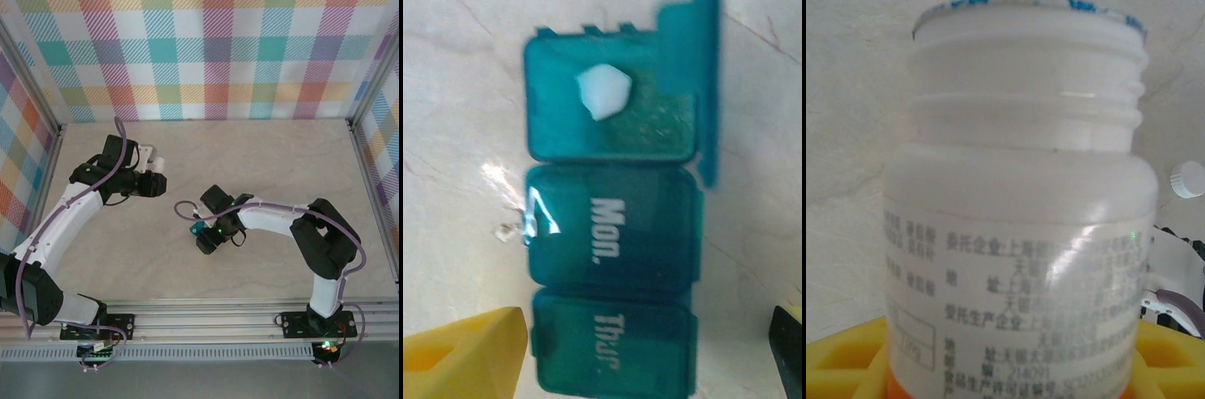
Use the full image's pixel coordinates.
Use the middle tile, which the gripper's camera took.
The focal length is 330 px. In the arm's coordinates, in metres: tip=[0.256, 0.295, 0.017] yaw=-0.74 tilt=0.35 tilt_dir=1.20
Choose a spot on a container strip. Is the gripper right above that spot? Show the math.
Container strip: at (611, 241)
Where the gripper would land: (649, 323)
Error right in the picture ≈ -0.009 m
Error up in the picture ≈ 0.025 m
Picture right, in the arm's axes = (cos(yaw), sin(yaw)) = (cos(-0.74), sin(-0.74)) = (0.738, -0.674)
Picture up, in the arm's axes = (-sin(yaw), cos(yaw)) = (0.674, 0.738)
Move = error right × picture right + error up × picture up = -0.009 × (0.738, -0.674) + 0.025 × (0.674, 0.738) = (0.010, 0.025) m
Target = tip + move = (0.256, 0.295) + (0.010, 0.025) = (0.266, 0.320) m
Distance to move = √(0.010² + 0.025²) = 0.027 m
Lined up (within 0.02 m)? 0.027 ≥ 0.02, so no
